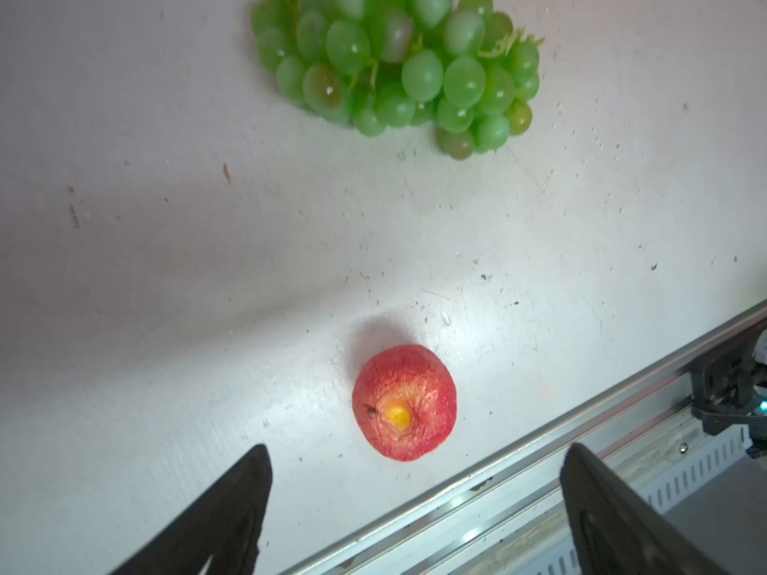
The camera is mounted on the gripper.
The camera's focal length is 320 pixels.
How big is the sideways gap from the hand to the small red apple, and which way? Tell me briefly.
The lateral offset of the small red apple from the gripper fingertips is 0.004m left.
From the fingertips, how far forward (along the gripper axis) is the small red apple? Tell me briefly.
The gripper's remaining advance to be level with the small red apple is 0.059m.
